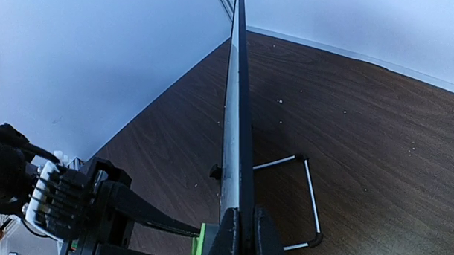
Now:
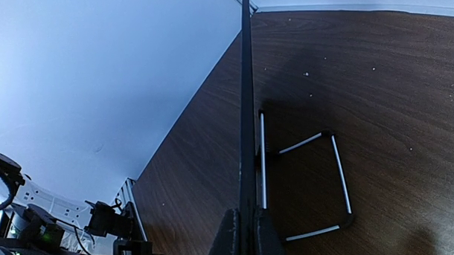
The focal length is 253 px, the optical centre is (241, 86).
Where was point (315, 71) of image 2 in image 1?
[289, 101]
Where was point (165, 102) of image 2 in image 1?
[132, 92]
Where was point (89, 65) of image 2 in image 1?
[69, 35]
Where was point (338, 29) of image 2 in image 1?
[318, 67]
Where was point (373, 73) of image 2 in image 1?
[343, 116]
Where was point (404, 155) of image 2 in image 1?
[358, 194]
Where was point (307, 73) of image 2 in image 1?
[280, 101]
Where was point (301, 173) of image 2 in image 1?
[258, 191]
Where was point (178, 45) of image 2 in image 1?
[160, 40]
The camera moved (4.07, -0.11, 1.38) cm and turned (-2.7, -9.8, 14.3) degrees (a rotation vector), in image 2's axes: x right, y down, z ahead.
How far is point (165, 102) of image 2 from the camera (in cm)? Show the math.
Same point in image 1: (132, 92)
Lens distortion: too large to triangulate
Estimated depth ≈ 77.1 cm
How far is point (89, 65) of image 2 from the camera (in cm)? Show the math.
Same point in image 1: (69, 35)
Lens distortion: too large to triangulate
Estimated depth ≈ 62.9 cm
